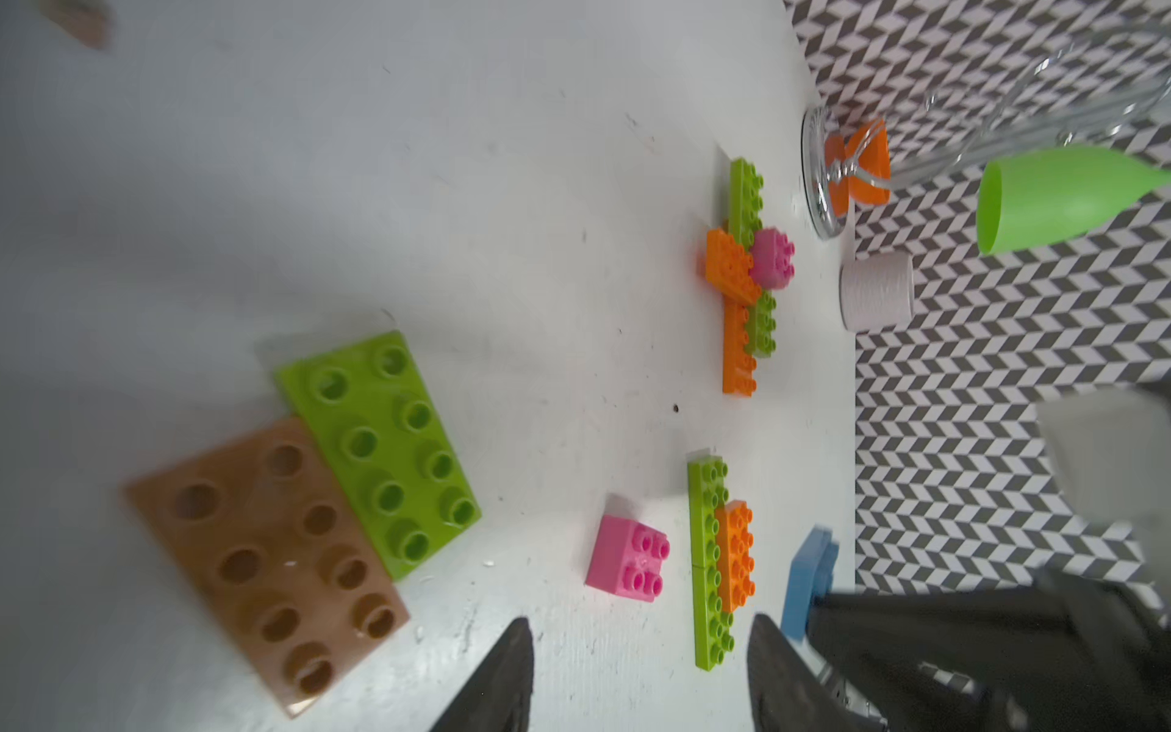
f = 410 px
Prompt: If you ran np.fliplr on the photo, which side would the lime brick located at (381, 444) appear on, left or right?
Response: right

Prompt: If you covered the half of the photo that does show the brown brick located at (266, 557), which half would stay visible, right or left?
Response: right

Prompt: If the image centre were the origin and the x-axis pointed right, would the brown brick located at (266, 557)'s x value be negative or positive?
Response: negative

